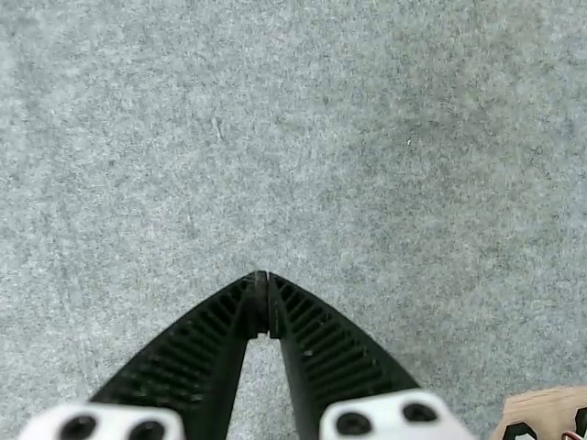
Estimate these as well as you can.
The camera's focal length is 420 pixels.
Q: Give the depth of the bare grey table cover @ x=367, y=137 relative to the camera. In cm, please.
A: About 29.7cm.
Q: Along the viewing direction, how far away is the spot at pixel x=166, y=135 (cm)?
A: About 29.4cm.
Q: So how far away from us is the spot at pixel x=58, y=292 in this picture (cm)?
A: About 29.3cm.
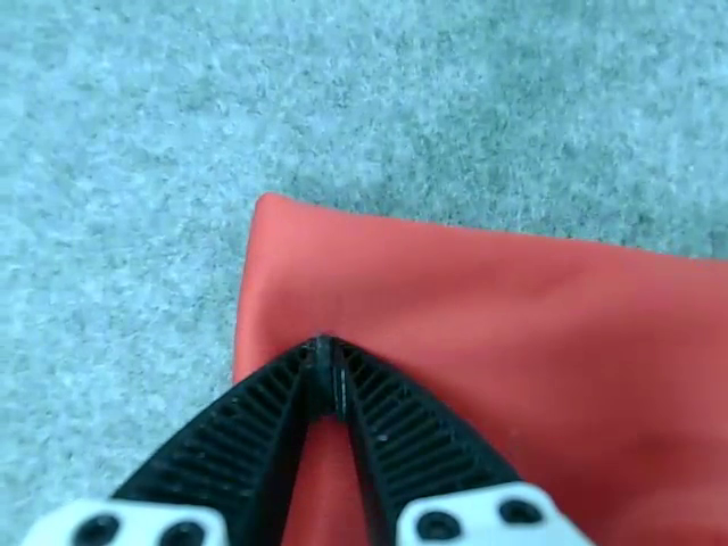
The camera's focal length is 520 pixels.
Q: Give the depth of the red shirt @ x=489, y=308 relative to the camera. In cm, please.
A: About 12.2cm.
Q: Along the viewing direction, how far away is the spot at pixel x=104, y=360 (cm)?
A: About 11.9cm.
Q: So how far away from us is the spot at pixel x=618, y=511 in this picture (cm)?
A: About 12.5cm.
